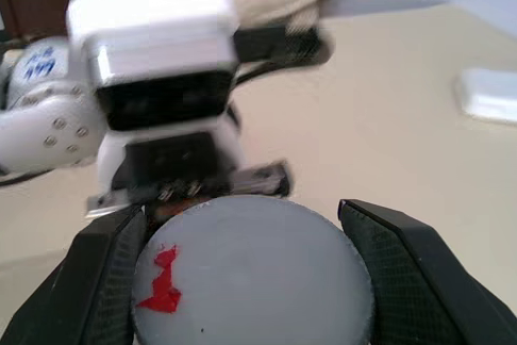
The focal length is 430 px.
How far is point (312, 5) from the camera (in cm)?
109.4
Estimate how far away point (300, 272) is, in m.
0.083
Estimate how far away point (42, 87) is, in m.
0.198
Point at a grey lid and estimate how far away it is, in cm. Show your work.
Pixel: (257, 334)
Edges: (133, 308), (371, 308)
Size in pixels = 371 - 133 = 238 px
True size: about 4.4 cm
Depth = focal length * true size / size in pixels = 430 * 4.4 / 238 = 7.9 cm
